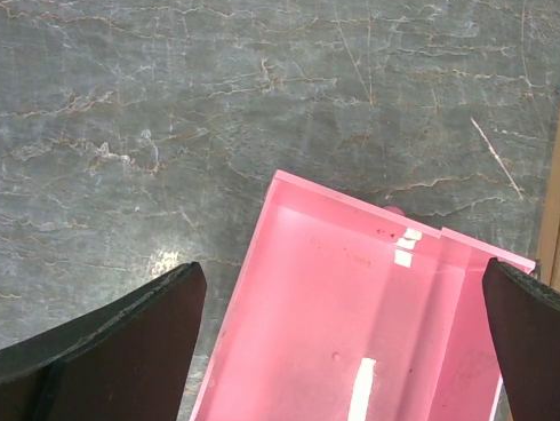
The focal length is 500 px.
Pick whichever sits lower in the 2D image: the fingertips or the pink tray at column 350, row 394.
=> the pink tray at column 350, row 394
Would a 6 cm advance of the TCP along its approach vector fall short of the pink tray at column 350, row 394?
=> no
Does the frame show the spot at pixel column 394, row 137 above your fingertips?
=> yes
